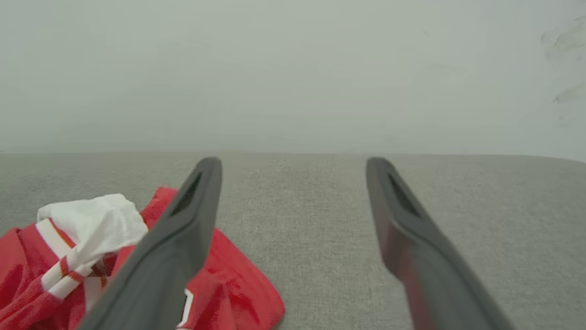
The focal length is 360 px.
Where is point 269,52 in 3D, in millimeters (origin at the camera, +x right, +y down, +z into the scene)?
(-40, -190, 593)

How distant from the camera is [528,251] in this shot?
11.49 inches

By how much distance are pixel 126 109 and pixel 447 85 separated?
22.81 inches

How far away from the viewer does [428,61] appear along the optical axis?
573 mm

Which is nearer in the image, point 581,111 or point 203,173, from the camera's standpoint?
point 203,173

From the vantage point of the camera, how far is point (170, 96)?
0.651 meters

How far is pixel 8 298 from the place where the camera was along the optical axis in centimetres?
18.6

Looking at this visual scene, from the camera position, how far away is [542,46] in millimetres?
542

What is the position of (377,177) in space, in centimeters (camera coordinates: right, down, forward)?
(2.2, 0.3, 9.6)

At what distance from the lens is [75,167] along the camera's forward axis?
0.455 metres

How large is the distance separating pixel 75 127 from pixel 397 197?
776 millimetres

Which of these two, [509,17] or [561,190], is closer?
[561,190]

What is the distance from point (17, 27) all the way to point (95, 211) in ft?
2.016

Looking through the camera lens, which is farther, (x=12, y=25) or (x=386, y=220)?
(x=12, y=25)

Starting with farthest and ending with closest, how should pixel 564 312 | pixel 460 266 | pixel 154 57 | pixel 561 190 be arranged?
1. pixel 154 57
2. pixel 561 190
3. pixel 564 312
4. pixel 460 266

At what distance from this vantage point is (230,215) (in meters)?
0.337

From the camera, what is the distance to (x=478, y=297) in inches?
2.59

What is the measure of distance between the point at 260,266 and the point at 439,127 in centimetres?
46.6

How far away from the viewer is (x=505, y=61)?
559 mm

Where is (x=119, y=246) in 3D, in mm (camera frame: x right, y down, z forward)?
(-102, 48, 210)

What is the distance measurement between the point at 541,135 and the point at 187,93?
2.047ft

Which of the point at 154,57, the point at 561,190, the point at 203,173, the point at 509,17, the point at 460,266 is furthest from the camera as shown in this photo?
the point at 154,57

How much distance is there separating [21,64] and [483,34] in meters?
0.821
